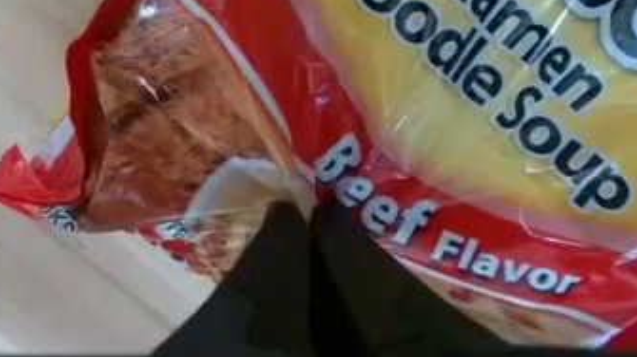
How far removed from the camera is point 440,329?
0.218 ft

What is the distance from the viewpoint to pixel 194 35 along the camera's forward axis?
8.7cm

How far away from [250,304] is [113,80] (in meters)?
0.043

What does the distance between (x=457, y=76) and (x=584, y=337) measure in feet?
0.166

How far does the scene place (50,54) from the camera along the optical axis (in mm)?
112

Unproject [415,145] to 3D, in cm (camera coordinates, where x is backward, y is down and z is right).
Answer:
(-9.6, -0.5, 1.4)

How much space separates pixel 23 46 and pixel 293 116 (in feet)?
0.193

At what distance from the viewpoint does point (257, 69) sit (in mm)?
88

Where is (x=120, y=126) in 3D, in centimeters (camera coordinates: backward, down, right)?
(-9.4, -0.8, -3.1)

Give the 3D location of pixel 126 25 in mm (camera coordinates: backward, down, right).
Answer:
(-87, -23, -29)

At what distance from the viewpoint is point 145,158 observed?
3.77 inches

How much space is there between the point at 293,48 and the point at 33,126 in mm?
63

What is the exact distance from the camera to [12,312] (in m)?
0.139

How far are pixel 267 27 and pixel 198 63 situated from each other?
1.2 centimetres

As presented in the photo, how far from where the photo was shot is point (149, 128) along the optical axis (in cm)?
9.4

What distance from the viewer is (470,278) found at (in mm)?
105

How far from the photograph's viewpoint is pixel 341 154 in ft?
0.313

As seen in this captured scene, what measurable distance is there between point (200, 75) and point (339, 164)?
25 millimetres
